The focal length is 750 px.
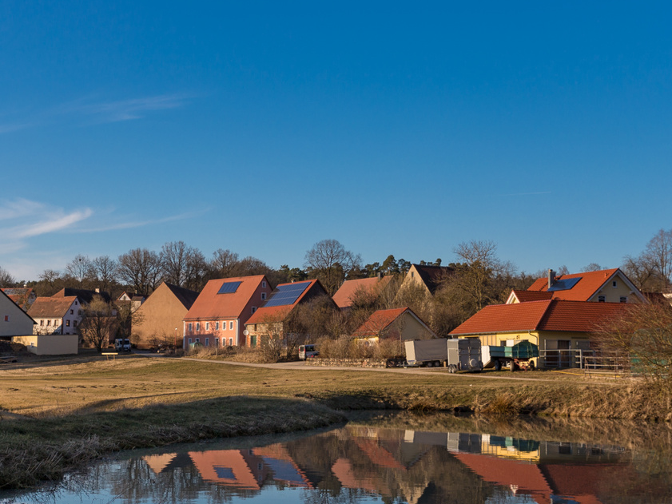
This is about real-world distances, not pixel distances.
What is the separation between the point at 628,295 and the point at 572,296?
4098 millimetres

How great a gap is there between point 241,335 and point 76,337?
15518mm

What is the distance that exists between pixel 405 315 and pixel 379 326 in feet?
10.3

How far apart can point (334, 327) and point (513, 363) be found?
17.0 metres

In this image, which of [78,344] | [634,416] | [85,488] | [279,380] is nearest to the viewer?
[85,488]

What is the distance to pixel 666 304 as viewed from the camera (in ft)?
102

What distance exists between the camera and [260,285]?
74589 mm

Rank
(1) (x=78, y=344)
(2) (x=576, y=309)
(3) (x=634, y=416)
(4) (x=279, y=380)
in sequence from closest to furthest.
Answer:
(3) (x=634, y=416), (4) (x=279, y=380), (2) (x=576, y=309), (1) (x=78, y=344)

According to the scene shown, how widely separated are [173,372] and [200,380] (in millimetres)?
7359

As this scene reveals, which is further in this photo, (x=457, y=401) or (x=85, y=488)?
(x=457, y=401)

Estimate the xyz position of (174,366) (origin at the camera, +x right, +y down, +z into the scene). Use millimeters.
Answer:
(-11237, 7988, 51452)

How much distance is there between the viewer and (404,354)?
5090cm

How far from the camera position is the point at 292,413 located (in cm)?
2795

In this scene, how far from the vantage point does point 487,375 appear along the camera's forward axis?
42.2 meters

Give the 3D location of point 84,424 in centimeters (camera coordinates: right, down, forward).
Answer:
(-688, 476, 1994)

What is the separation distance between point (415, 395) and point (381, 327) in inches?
834

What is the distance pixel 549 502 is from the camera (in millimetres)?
15960

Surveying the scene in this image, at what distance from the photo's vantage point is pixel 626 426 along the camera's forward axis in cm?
2871

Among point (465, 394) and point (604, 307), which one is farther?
point (604, 307)

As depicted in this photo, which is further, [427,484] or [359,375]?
[359,375]

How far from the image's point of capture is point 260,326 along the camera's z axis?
64.2 m

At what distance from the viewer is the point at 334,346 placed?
5384 centimetres

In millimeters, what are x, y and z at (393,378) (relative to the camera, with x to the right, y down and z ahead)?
(2765, 6496, 39672)
